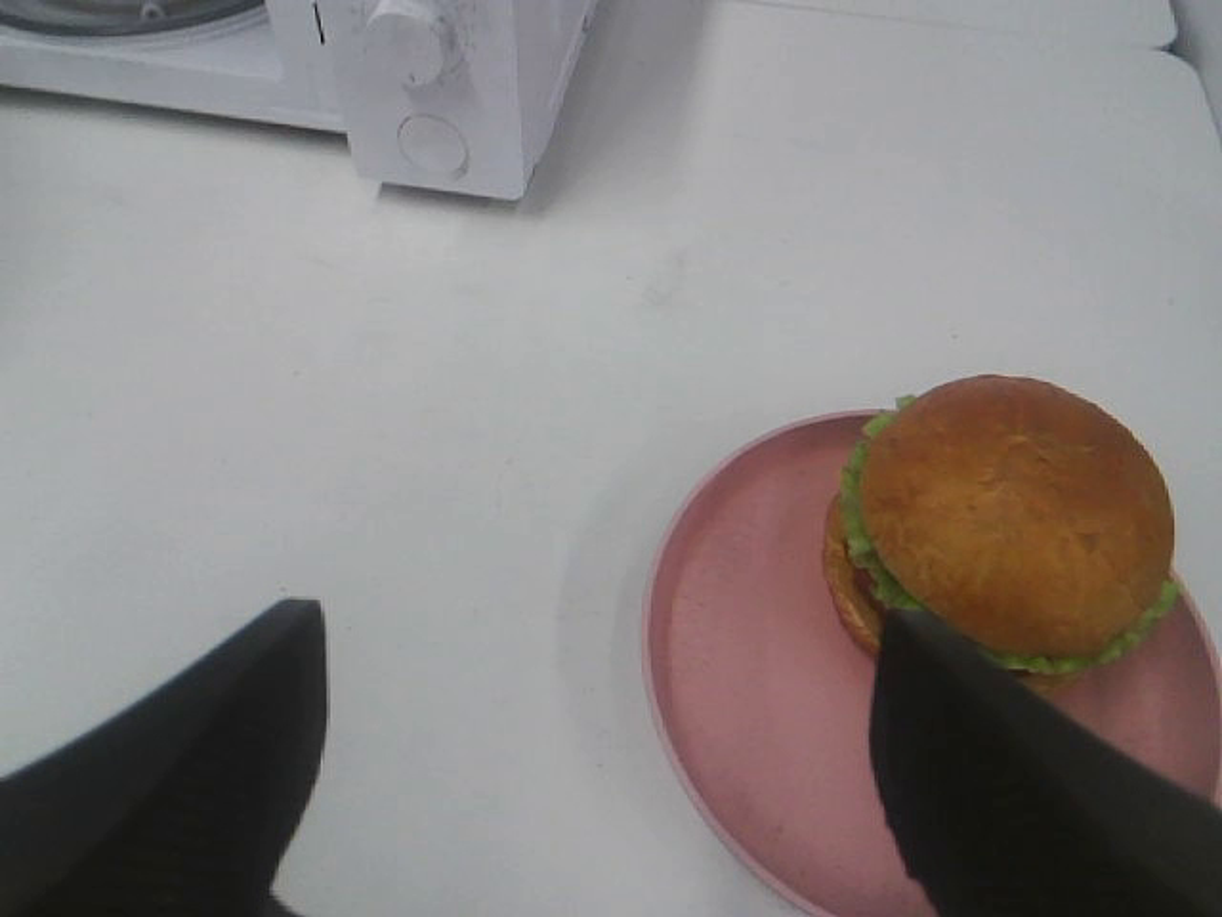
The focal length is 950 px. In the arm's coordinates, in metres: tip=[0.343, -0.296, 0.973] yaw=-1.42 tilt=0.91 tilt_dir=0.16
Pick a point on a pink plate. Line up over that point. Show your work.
Pink plate: pixel (764, 669)
Going straight down, the gripper lands at: (604, 885)
Gap right in the image ≈ 0.062 m
Gap up in the image ≈ 0.074 m
Image right, in the arm's axes = (cos(yaw), sin(yaw)) = (cos(-1.42), sin(-1.42)) = (0.150, -0.989)
Image up, in the arm's axes = (-sin(yaw), cos(yaw)) = (0.989, 0.150)
Move = gap right × image right + gap up × image up = 0.062 × (0.150, -0.989) + 0.074 × (0.989, 0.150) = (0.082, -0.050) m
Goal = tip + move = (0.343, -0.296) + (0.082, -0.050) = (0.425, -0.346) m
Distance to move = √(0.082² + (-0.050)²) = 0.096 m
Lined up already (within 0.02 m)? 0.096 ≥ 0.02, so no
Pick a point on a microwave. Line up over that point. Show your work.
Microwave: pixel (459, 96)
Going straight down, the gripper lands at: (604, 885)
Gap right in the image ≈ -0.068 m
Gap up in the image ≈ 0.341 m
Image right, in the arm's axes = (cos(yaw), sin(yaw)) = (cos(-1.42), sin(-1.42)) = (0.150, -0.989)
Image up, in the arm's axes = (-sin(yaw), cos(yaw)) = (0.989, 0.150)
Move = gap right × image right + gap up × image up = -0.068 × (0.150, -0.989) + 0.341 × (0.989, 0.150) = (0.327, 0.118) m
Goal = tip + move = (0.343, -0.296) + (0.327, 0.118) = (0.670, -0.178) m
Distance to move = √(0.327² + 0.118²) = 0.348 m
Lined up already (within 0.02 m)? 0.348 ≥ 0.02, so no
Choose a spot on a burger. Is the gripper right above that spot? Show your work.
Burger: pixel (1007, 518)
Going straight down, the gripper lands at: (604, 885)
Gap right in the image ≈ 0.127 m
Gap up in the image ≈ 0.094 m
Image right, in the arm's axes = (cos(yaw), sin(yaw)) = (cos(-1.42), sin(-1.42)) = (0.150, -0.989)
Image up, in the arm's axes = (-sin(yaw), cos(yaw)) = (0.989, 0.150)
Move = gap right × image right + gap up × image up = 0.127 × (0.150, -0.989) + 0.094 × (0.989, 0.150) = (0.112, -0.112) m
Goal = tip + move = (0.343, -0.296) + (0.112, -0.112) = (0.455, -0.408) m
Distance to move = √(0.112² + (-0.112)²) = 0.158 m
Lined up (within 0.02 m)? 0.158 ≥ 0.02, so no
